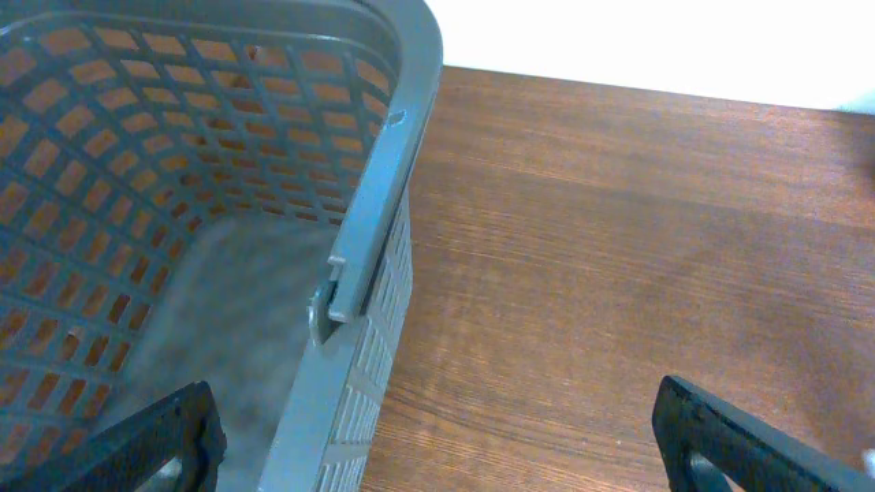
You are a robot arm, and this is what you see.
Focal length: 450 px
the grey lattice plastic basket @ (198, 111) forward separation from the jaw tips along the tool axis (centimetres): 27.8
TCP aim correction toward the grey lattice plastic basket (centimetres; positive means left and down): +18.4, -1.7
